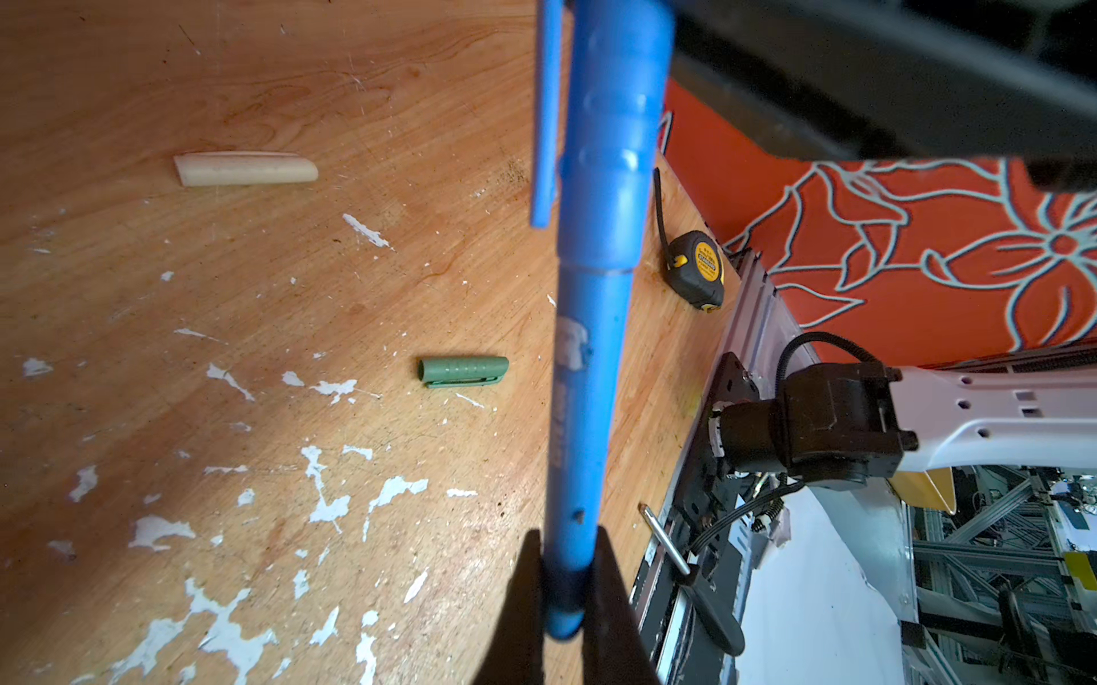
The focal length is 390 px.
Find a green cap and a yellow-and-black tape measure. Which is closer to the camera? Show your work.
Green cap: at (464, 371), depth ≈ 23.7 cm
Yellow-and-black tape measure: at (695, 270), depth ≈ 39.8 cm
Compare the depths: 23.7 < 39.8
Closer to the camera: green cap
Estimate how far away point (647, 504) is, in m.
0.313
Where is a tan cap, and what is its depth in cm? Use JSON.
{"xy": [246, 169], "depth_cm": 19.6}
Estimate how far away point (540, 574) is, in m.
0.079
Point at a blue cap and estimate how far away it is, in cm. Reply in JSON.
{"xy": [617, 149], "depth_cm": 4.8}
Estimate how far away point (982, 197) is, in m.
0.429
